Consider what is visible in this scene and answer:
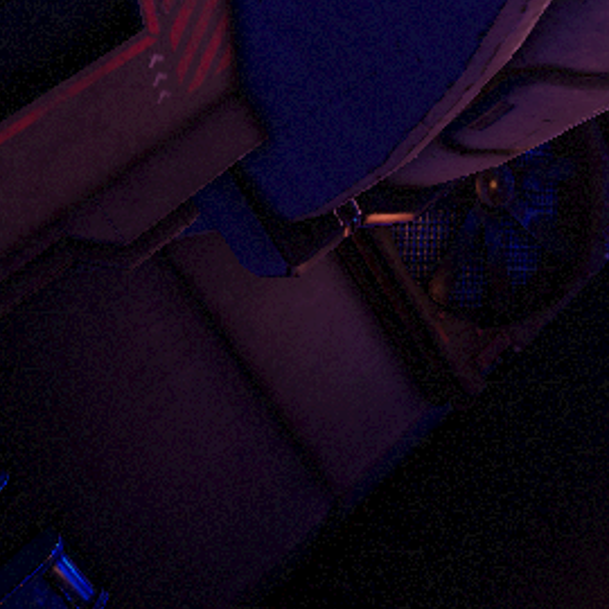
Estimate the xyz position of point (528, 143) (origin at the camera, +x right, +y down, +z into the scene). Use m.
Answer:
(0.88, -0.66, 3.11)

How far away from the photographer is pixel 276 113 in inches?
109

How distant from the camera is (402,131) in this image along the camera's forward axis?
2.34 metres

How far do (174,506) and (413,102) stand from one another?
285 inches

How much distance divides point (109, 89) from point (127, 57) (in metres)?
0.12

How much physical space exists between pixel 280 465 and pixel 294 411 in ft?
2.32

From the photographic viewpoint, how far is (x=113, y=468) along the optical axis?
26.6ft

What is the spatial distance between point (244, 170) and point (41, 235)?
1.08m

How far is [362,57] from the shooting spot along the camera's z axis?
224 cm

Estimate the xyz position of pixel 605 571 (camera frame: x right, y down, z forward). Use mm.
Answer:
(3527, 3231, 9380)

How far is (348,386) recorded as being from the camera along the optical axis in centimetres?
975

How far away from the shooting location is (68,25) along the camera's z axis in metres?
2.13

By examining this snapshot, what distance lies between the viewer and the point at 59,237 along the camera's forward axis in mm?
2469

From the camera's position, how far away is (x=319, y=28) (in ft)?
7.49

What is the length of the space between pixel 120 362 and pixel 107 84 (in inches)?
244

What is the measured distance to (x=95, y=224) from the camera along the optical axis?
2.53m

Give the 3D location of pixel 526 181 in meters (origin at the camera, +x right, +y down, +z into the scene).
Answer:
(2.91, -1.69, 10.39)

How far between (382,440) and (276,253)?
23.1 feet
